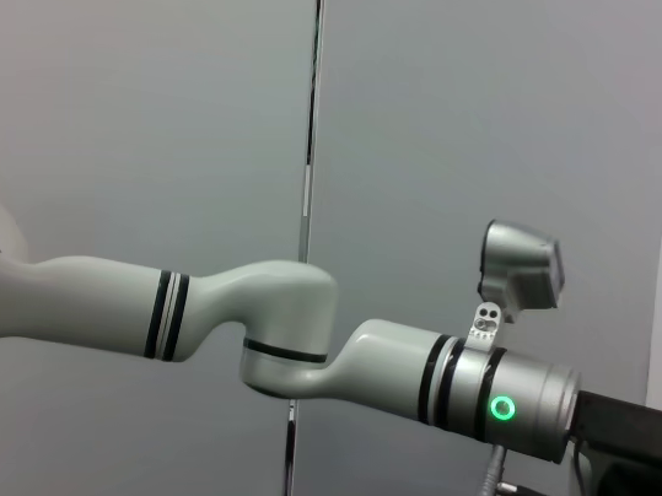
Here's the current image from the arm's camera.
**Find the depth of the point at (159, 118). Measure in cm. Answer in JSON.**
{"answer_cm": 74.1}

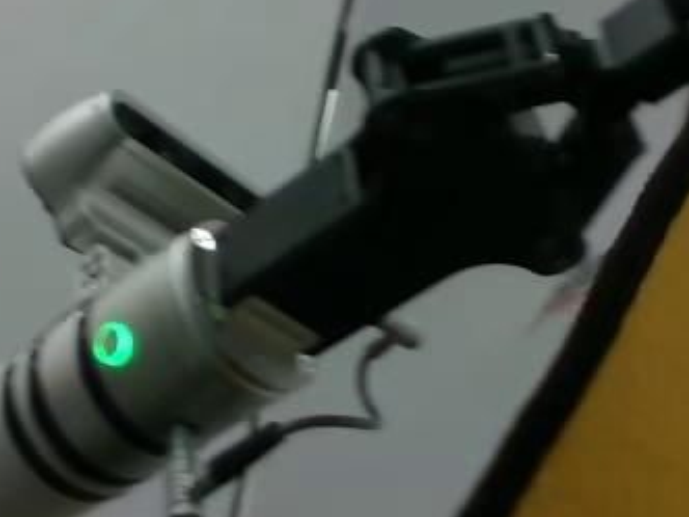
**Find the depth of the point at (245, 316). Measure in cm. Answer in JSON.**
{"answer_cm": 39.0}

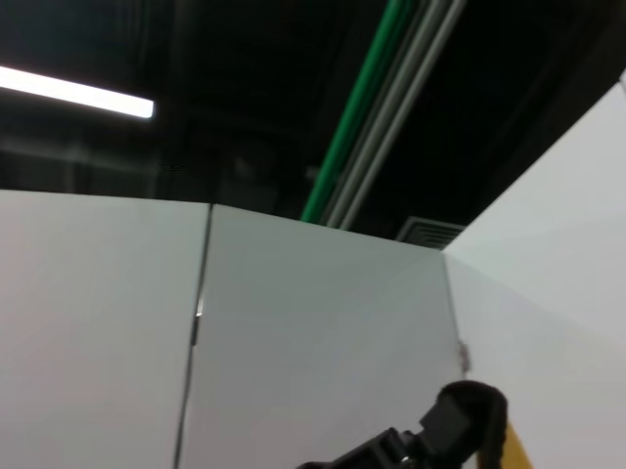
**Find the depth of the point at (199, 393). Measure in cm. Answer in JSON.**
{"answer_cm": 74.1}

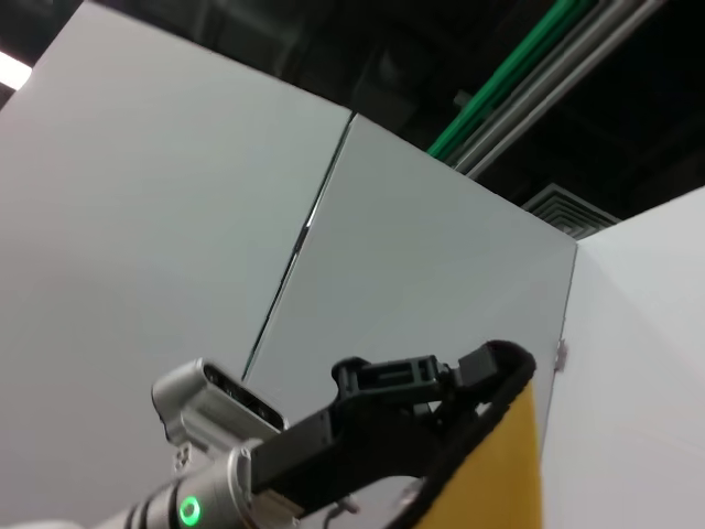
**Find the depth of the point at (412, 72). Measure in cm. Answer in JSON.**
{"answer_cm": 283.8}

